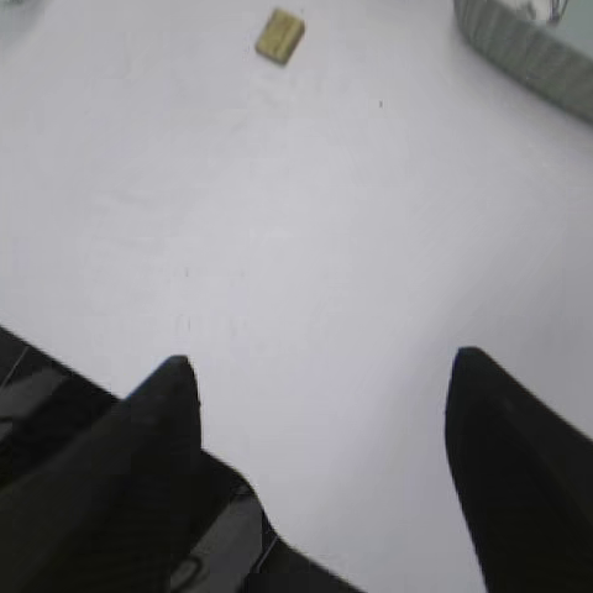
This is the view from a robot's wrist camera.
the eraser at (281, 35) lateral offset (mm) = left 22
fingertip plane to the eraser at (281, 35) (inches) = 13
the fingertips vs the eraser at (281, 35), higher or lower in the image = lower
